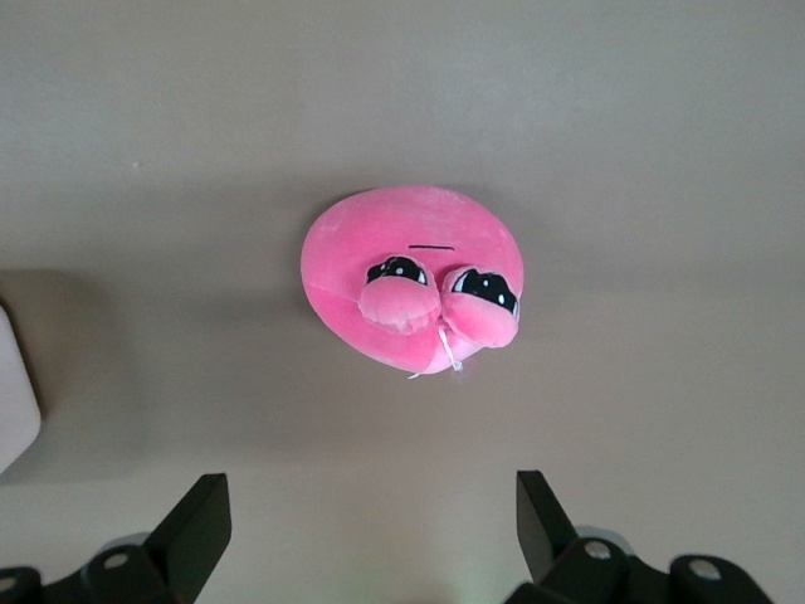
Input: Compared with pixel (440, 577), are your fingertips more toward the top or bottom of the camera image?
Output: top
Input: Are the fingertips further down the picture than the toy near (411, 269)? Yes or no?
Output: yes
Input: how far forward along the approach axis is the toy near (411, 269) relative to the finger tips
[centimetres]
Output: 15.9 centimetres
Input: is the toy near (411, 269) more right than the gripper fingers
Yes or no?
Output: yes
